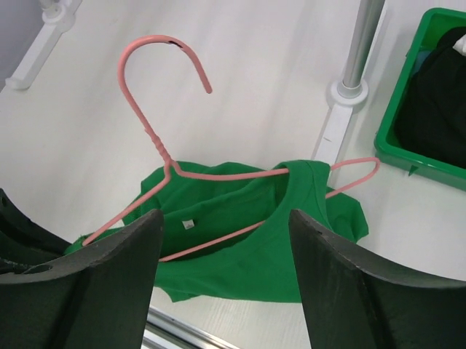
fingertip plane to the black garment at x=431, y=120:
0.196 m
the fabric at x=209, y=268 lateral displacement:
left: 0.022 m
gripper advance to level with the fabric at x=209, y=268:
0.044 m
